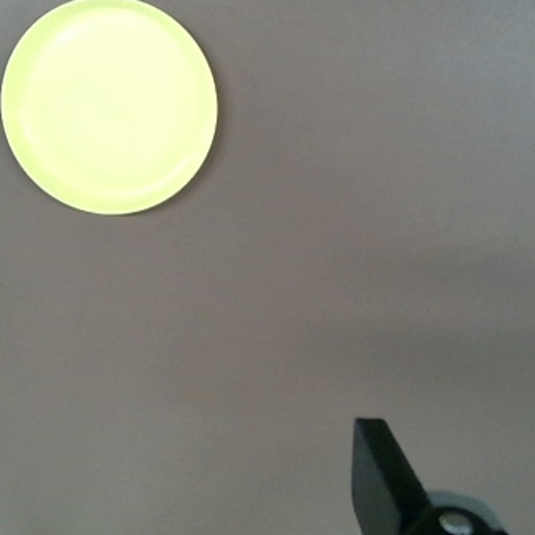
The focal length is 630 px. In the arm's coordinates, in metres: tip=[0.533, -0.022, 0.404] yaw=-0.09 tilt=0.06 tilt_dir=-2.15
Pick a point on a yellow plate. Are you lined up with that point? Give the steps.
Yellow plate: pixel (107, 89)
Spot straight below the gripper: (214, 195)
Offset right in the picture ≈ -0.091 m
Offset up in the picture ≈ 0.094 m
Picture right, in the arm's axes = (cos(yaw), sin(yaw)) = (cos(-0.09), sin(-0.09)) = (0.996, -0.090)
Picture up, in the arm's axes = (-sin(yaw), cos(yaw)) = (0.090, 0.996)
Move = offset right · picture right + offset up · picture up = -0.091 · (0.996, -0.090) + 0.094 · (0.090, 0.996) = (-0.082, 0.102) m
Goal = tip + move = (0.533, -0.022) + (-0.082, 0.102) = (0.451, 0.080) m
Distance to move = √((-0.082)² + 0.102²) = 0.131 m
Lined up (within 0.02 m)? 0.131 ≥ 0.02, so no
